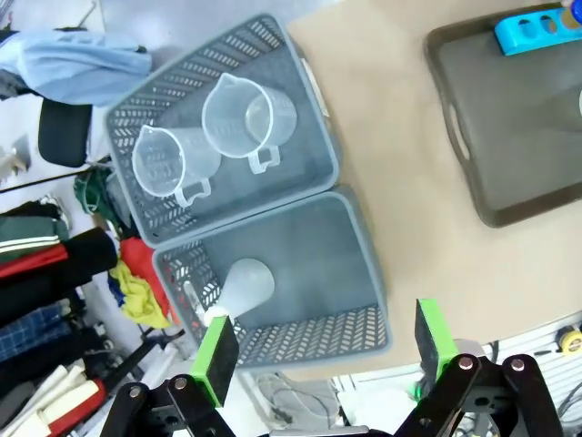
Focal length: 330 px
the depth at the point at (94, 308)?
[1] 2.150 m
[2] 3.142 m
[1] 2.150 m
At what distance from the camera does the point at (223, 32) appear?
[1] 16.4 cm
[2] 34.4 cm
[2] 34.4 cm
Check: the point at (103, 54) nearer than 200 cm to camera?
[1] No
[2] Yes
[2] Yes
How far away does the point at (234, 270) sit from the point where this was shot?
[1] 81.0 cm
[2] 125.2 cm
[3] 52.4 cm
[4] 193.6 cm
[3] 52.4 cm
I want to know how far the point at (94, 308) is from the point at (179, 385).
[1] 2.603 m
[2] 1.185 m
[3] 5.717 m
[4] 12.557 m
[1] 2.603 m
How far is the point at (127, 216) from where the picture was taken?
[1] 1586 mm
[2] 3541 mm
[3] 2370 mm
[1] 1586 mm
